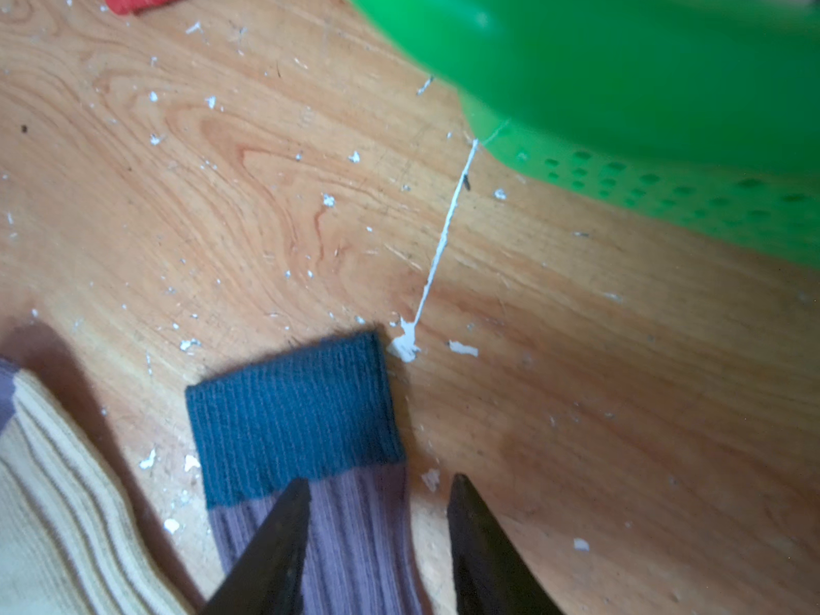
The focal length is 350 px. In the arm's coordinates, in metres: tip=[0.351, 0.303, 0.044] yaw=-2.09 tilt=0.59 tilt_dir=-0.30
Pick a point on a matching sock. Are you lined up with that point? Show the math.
Matching sock: pixel (293, 418)
Going straight down, the gripper lands at: (391, 469)
Error right in the image ≈ -0.035 m
Error up in the image ≈ 0.015 m
Image right, in the arm's axes = (cos(yaw), sin(yaw)) = (cos(-2.09), sin(-2.09)) = (-0.496, -0.868)
Image up, in the arm's axes = (-sin(yaw), cos(yaw)) = (0.868, -0.496)
Move = error right × image right + error up × image up = -0.035 × (-0.496, -0.868) + 0.015 × (0.868, -0.496) = (0.030, 0.023) m
New position = tip + move = (0.351, 0.303) + (0.030, 0.023) = (0.381, 0.326) m
Distance to move = √(0.030² + 0.023²) = 0.038 m
Lined up (within 0.02 m)? 0.038 ≥ 0.02, so no
